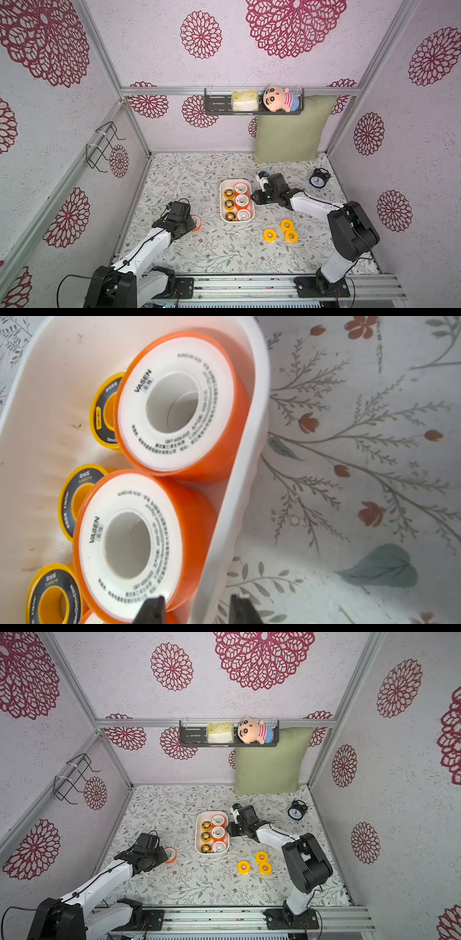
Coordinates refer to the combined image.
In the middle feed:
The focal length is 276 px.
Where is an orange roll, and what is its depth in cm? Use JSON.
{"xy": [132, 417], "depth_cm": 15.3}
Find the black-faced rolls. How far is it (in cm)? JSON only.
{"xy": [36, 602], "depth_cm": 20.0}
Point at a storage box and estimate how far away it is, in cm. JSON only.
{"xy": [5, 491], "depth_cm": 18.3}
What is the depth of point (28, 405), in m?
0.182
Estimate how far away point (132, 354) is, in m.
0.200
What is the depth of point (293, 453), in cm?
16.5
